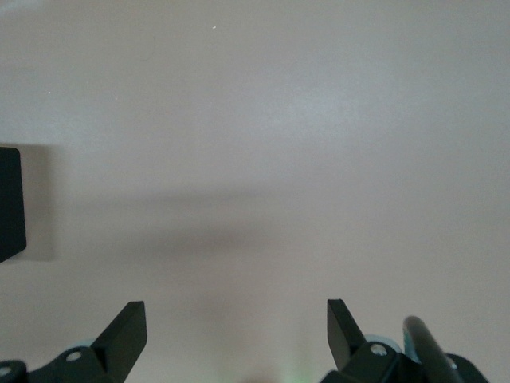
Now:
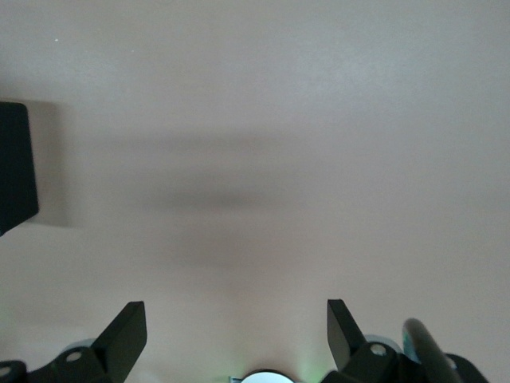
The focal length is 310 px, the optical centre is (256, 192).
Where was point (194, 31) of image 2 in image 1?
[169, 80]
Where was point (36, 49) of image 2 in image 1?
[30, 101]
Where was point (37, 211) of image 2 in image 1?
[25, 247]
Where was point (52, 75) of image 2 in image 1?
[44, 122]
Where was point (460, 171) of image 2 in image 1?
[401, 181]
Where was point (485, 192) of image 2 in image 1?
[425, 198]
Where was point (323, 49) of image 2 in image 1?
[276, 89]
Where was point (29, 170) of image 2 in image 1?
[19, 208]
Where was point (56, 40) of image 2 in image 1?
[48, 93]
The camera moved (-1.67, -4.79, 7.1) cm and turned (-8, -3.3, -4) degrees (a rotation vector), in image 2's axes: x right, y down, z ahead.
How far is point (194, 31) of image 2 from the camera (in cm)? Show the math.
In image 1: (169, 80)
Lens distortion: small
Without the rotation = (169, 80) rotated by (8, 3.3, 4) degrees = (193, 25)
Shift in y = 25 - 31 = -6 px, too small to triangulate
Depth ≈ 50.5 cm
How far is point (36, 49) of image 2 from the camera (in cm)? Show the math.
In image 1: (30, 101)
Lens distortion: small
Without the rotation = (30, 101) rotated by (8, 3.3, 4) degrees = (53, 41)
Shift in x = 53 - 36 = 17 px
Pixels from centre = 53 - 256 = -203 px
Depth = (focal length × move right - pixels from centre × move ahead) / shift = (310 × (-1.67) - (-203) × 7.1) / 17 = (-517.7 - (-1441.3)) / 17 = 923.6 / 17 = 54.3 cm
